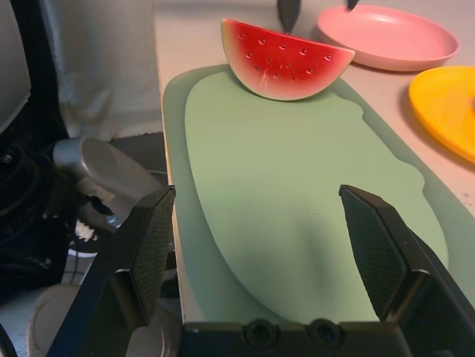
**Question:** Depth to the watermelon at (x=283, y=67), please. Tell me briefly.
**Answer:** I'd estimate 11.7 inches.

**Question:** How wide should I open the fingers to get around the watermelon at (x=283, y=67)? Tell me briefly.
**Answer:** Best guess: 2.4 inches.

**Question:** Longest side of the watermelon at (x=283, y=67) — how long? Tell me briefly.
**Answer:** Approximately 4.6 inches.

